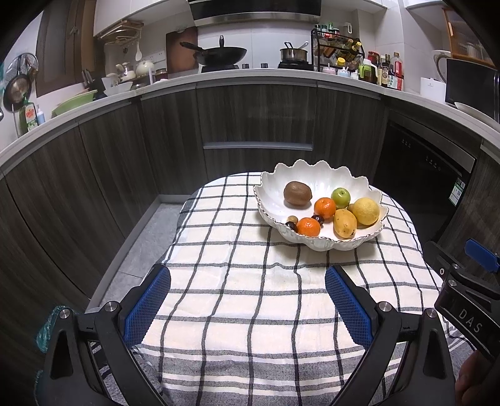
Which sideways nudge to the wok at (220, 55) is the risky one with the green apple at (341, 197) nearby, right or left from the camera's view?
right
To make the wok at (220, 55) bump the green apple at (341, 197) by a sideways shove, should the shove go leftward or rightward, as the camera sees it?
rightward
